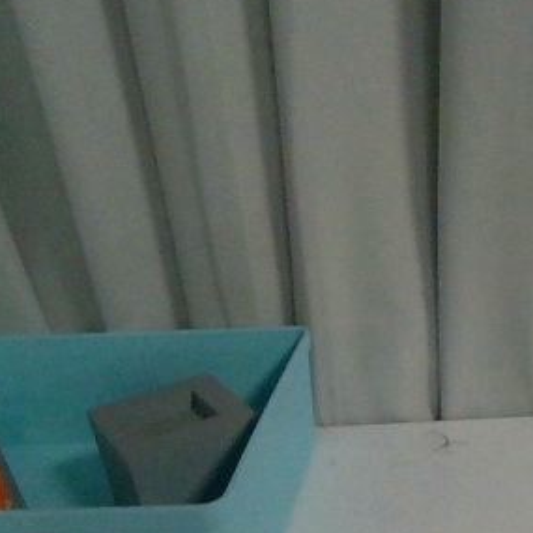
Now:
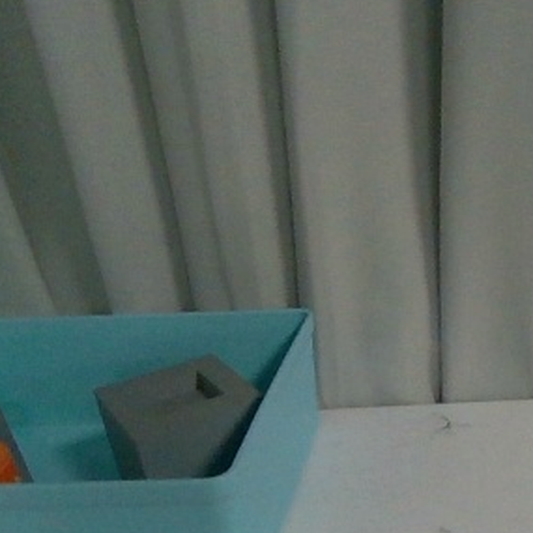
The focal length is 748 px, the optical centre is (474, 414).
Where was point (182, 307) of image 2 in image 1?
[177, 325]
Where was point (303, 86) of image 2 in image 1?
[299, 103]
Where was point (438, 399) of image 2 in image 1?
[437, 416]
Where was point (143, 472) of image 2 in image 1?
[136, 494]
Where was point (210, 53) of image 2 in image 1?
[204, 70]
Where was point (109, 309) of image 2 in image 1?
[103, 327]
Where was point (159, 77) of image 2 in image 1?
[153, 94]
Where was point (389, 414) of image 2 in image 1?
[387, 431]
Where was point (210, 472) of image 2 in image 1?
[204, 496]
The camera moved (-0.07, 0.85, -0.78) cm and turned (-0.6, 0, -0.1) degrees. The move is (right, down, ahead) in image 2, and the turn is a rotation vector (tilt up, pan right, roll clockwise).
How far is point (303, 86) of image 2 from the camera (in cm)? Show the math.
Same point in image 1: (299, 103)
Lens distortion: small
Without the rotation = (299, 103) rotated by (0.6, 0, 0.1) degrees = (299, 93)
Disparity in y = 93 - 86 = 7 px, too small to triangulate
Depth by eye ≈ 49.4 cm
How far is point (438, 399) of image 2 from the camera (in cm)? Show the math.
Same point in image 1: (437, 416)
Lens distortion: small
Without the rotation = (437, 416) rotated by (0.6, 0, 0.1) degrees = (437, 408)
Disparity in y = 408 - 399 = 9 px, too small to triangulate
Depth by eye ≈ 66.7 cm
